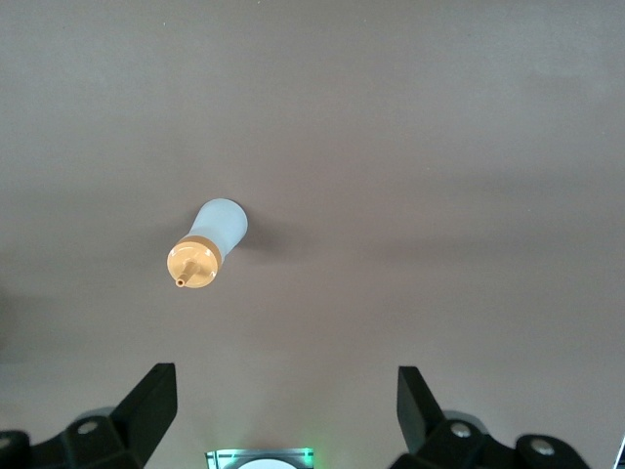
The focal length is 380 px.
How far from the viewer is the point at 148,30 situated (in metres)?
0.462

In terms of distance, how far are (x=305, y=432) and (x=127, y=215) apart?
47.6 centimetres

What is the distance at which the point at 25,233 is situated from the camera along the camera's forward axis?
0.544 metres

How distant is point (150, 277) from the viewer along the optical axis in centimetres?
57.0

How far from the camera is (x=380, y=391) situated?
646mm

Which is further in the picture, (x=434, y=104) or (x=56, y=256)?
(x=56, y=256)

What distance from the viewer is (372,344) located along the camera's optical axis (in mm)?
614

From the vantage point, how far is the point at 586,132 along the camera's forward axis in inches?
20.08

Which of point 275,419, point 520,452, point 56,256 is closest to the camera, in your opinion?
point 520,452

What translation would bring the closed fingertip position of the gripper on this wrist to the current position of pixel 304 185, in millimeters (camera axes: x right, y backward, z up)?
(-4, -364, 131)

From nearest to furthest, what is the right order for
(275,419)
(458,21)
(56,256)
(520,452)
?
(520,452), (458,21), (56,256), (275,419)

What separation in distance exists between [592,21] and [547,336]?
0.459 meters

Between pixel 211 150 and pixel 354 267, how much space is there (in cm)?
26.3

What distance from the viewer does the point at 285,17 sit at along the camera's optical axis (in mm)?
459

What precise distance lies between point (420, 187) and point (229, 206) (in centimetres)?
26.7

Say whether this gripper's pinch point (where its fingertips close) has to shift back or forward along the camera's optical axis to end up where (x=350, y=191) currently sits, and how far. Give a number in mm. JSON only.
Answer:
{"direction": "forward", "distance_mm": 368}

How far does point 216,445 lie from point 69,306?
1.152ft

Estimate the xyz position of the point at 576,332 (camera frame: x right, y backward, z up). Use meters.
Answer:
(0.429, -0.614, -0.158)

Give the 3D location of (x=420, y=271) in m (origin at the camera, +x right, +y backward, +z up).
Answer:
(0.160, -0.573, -0.053)

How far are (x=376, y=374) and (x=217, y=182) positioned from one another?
40.5 cm

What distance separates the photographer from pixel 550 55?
47.8cm

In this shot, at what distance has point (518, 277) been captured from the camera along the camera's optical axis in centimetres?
58.0

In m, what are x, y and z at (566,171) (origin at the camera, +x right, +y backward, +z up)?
(0.355, -0.527, 0.091)

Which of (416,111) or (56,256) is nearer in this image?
(416,111)

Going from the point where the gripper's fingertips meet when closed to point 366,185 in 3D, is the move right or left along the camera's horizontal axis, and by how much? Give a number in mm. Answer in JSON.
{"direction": "right", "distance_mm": 83}

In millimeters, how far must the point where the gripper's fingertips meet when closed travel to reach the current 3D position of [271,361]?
485

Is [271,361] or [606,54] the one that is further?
[271,361]
